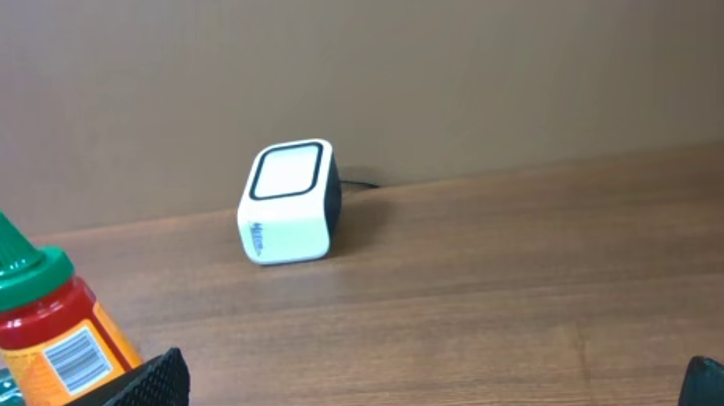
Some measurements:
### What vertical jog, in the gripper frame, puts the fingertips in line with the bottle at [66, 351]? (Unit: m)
down by 0.104

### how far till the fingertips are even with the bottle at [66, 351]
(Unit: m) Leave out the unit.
0.122

